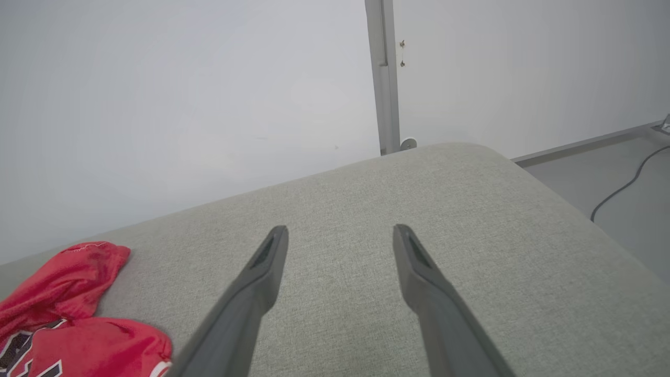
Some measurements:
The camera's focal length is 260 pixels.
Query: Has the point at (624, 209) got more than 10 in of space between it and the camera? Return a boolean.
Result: True
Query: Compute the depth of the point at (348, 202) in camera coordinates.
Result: Around 0.342 m
